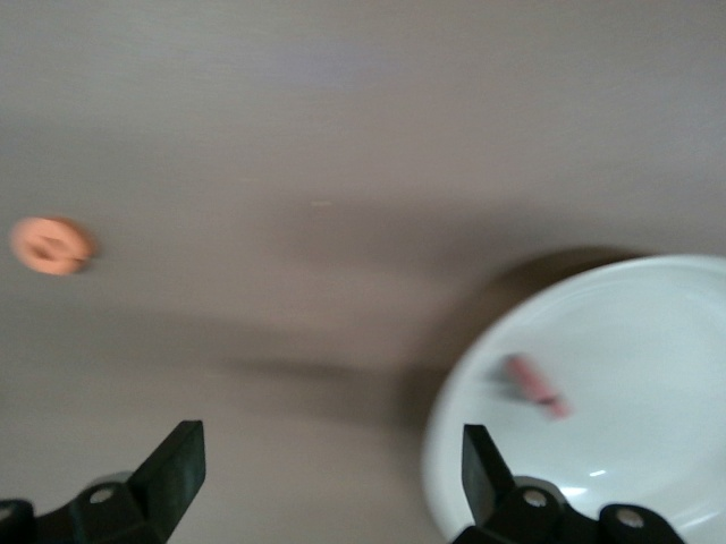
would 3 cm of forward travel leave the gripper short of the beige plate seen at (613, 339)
yes
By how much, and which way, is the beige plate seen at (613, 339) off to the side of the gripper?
Around 13.7 cm to the right.
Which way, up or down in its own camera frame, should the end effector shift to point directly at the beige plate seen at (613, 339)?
Shift up, then it points at the beige plate seen at (613, 339).
